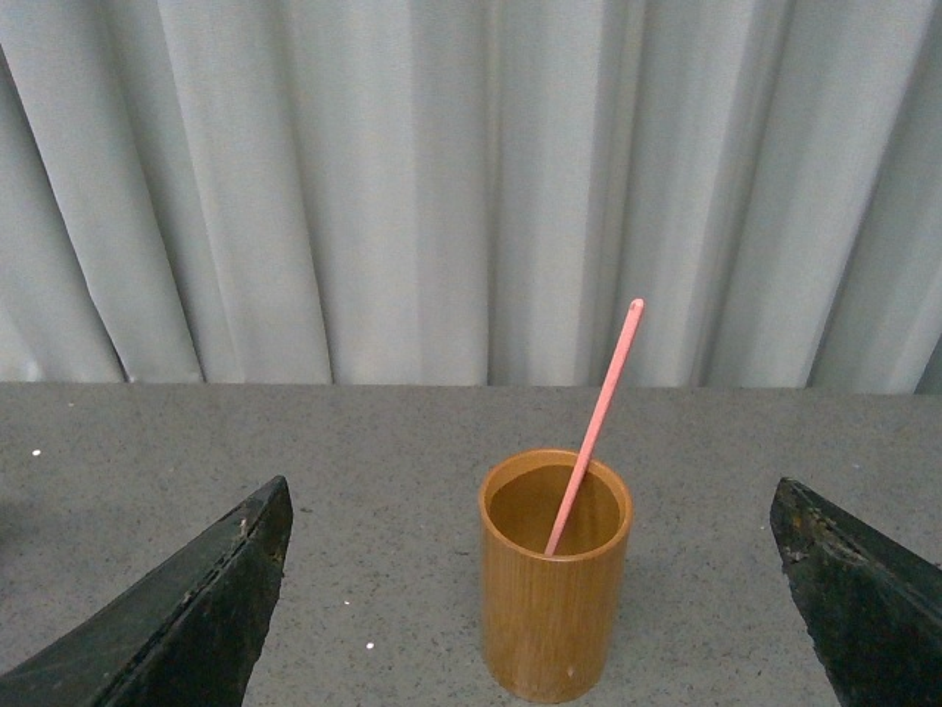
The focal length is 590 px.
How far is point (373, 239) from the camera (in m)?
0.56
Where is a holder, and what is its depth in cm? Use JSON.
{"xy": [555, 576], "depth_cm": 28.2}
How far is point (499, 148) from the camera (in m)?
0.55
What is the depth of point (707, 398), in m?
0.62
